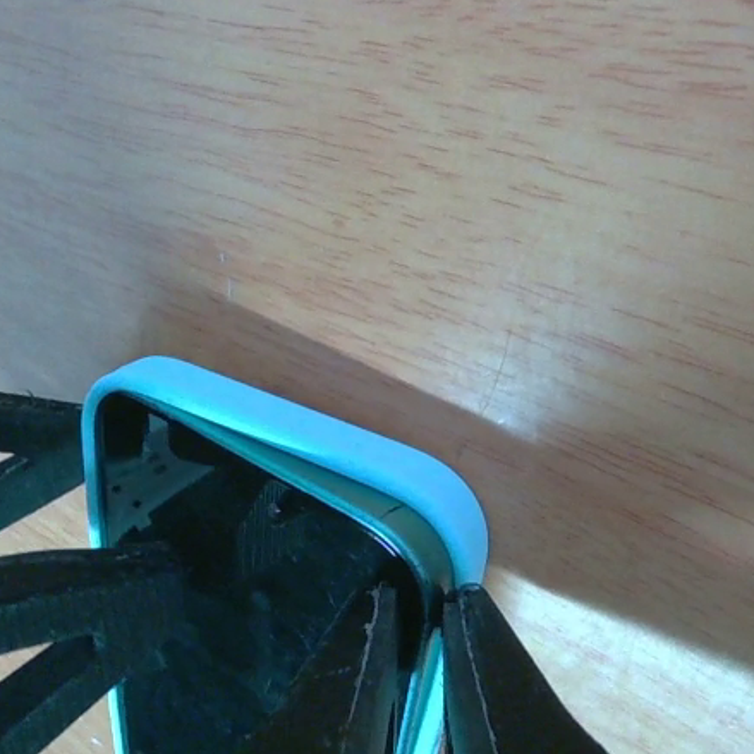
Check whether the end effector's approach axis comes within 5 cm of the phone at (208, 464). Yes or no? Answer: Yes
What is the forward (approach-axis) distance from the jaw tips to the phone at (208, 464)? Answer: 21 mm or so.
